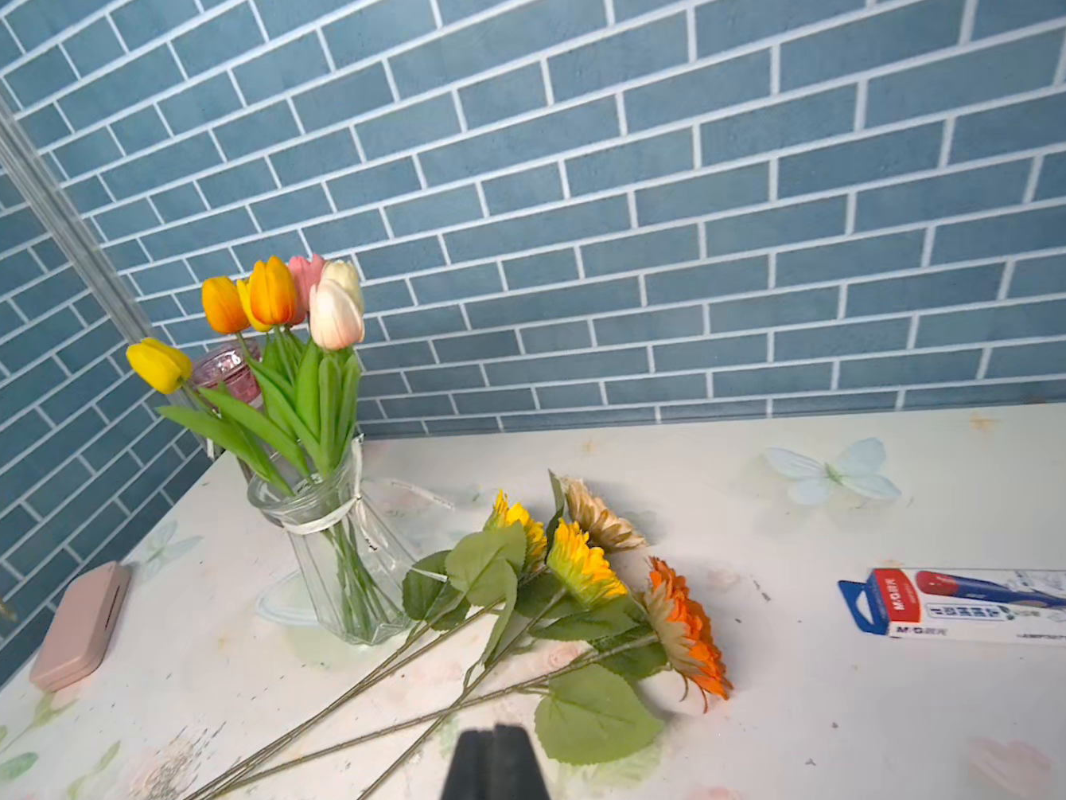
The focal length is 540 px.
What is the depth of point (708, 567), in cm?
48.7
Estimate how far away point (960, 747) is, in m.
0.338
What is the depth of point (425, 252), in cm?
64.1
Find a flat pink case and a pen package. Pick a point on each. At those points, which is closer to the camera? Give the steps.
Flat pink case: pixel (80, 626), depth ≈ 63.6 cm
Pen package: pixel (1031, 606), depth ≈ 37.3 cm
Compare the depths: 37.3 < 63.6
Closer: pen package
